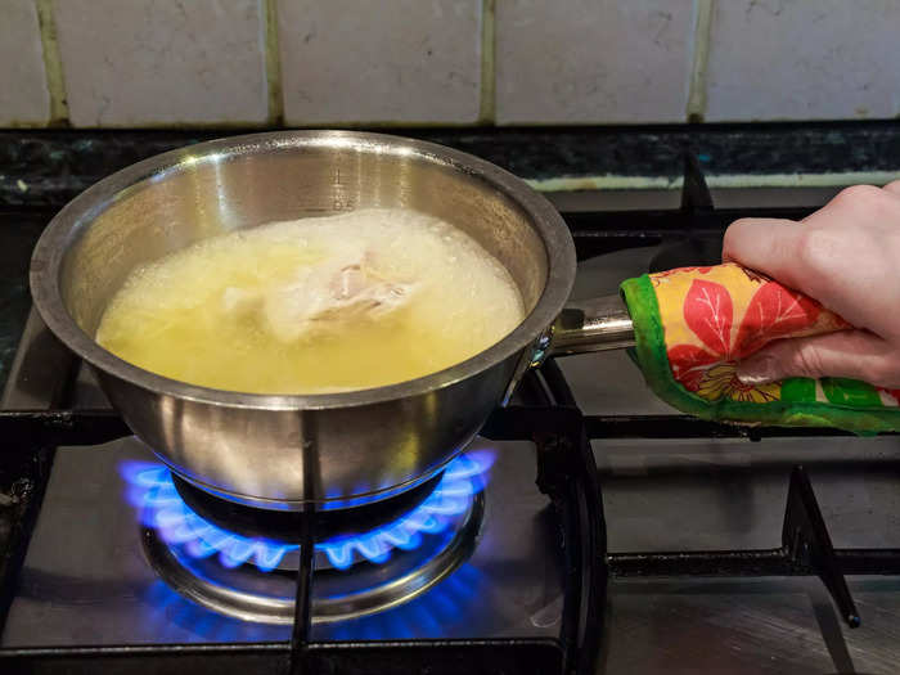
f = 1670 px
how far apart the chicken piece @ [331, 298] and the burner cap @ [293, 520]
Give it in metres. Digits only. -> 0.09
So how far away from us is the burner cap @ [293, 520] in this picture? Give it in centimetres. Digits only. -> 61
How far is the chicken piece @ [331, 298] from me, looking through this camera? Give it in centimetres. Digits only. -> 64
